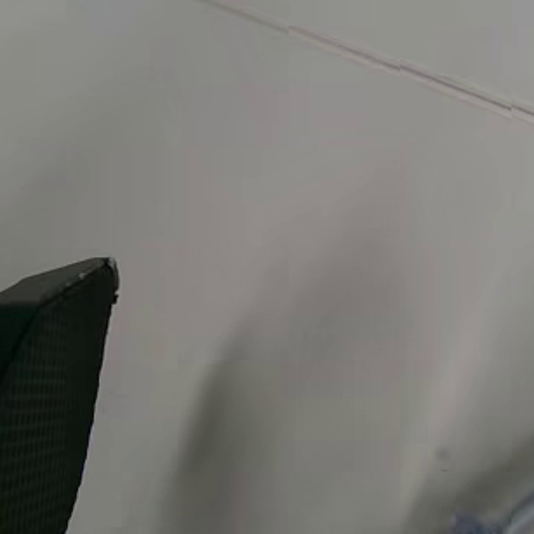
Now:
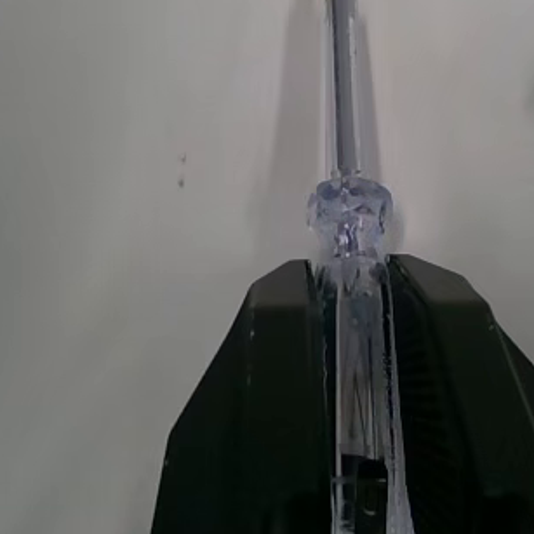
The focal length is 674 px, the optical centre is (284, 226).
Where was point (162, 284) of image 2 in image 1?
out of view
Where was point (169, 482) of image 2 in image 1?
on the gripper
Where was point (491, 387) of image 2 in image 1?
on the gripper
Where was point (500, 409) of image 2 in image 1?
on the gripper
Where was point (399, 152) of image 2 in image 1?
out of view
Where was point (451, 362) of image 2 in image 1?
on the gripper
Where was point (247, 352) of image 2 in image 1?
on the gripper
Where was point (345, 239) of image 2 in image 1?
out of view
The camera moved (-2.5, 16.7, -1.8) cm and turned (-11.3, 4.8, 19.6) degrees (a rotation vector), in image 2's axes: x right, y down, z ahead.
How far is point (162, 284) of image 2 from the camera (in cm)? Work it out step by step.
Same point in image 1: out of view, so can't triangulate
Estimated depth: about 11.0 cm
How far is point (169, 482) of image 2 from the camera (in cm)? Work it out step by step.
Same point in image 1: it moves with the camera, so can't triangulate
Estimated depth: about 6.3 cm
